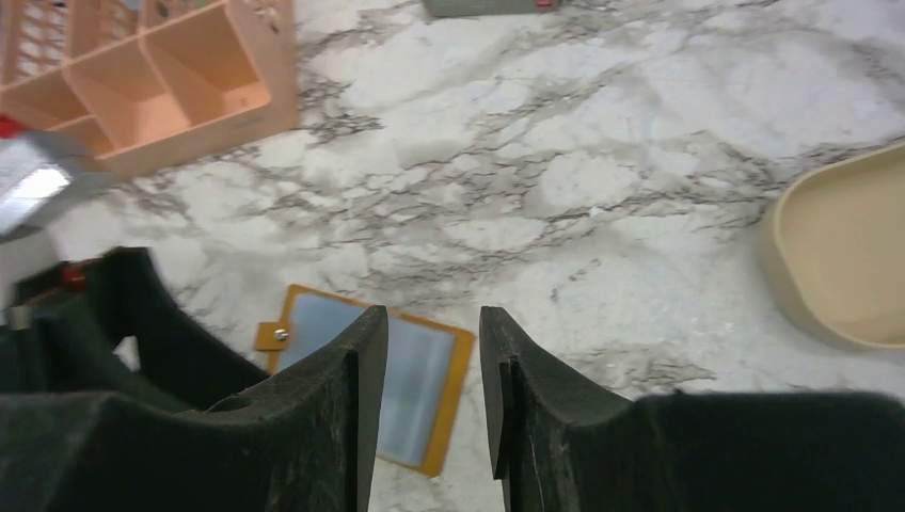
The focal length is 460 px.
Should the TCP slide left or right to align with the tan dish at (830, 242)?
Right.
